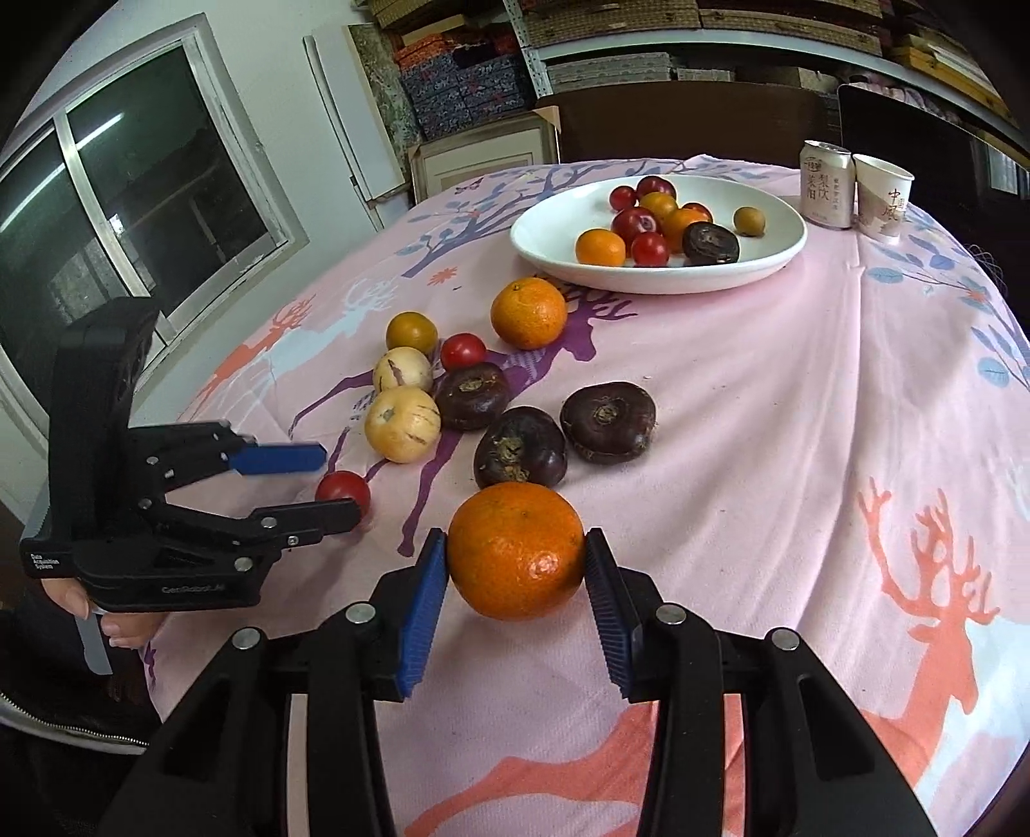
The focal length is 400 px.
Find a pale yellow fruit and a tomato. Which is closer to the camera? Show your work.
Pale yellow fruit: at (402, 422), depth ≈ 19.5 cm
Tomato: at (463, 349), depth ≈ 23.0 cm
Comparison: 19.5 < 23.0
Closer: pale yellow fruit
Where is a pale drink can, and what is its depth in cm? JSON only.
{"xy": [817, 205], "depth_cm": 26.6}
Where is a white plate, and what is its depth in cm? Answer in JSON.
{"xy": [545, 234], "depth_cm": 33.5}
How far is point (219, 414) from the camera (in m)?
0.33
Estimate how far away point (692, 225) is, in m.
0.24
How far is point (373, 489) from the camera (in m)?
0.21
